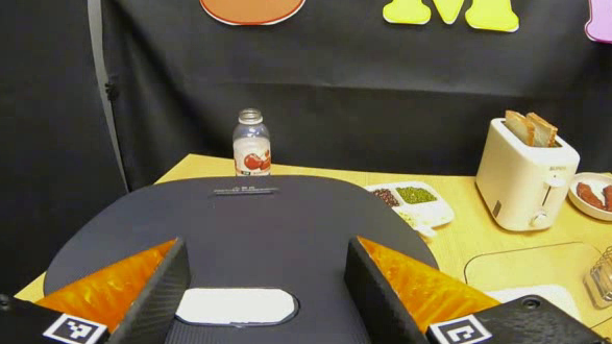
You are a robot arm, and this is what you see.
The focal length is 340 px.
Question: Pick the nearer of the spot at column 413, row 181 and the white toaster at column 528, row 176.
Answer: The white toaster at column 528, row 176 sits closer.

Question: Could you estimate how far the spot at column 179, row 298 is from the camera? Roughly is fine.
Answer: About 0.14 meters.

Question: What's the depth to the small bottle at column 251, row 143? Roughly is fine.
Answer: Approximately 0.55 meters.

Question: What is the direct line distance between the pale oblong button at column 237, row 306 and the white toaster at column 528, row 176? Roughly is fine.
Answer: They're about 0.47 meters apart.

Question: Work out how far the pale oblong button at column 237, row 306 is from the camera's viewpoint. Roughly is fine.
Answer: Its depth is about 0.14 meters.

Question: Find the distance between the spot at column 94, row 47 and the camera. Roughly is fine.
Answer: Looks like 0.71 meters.

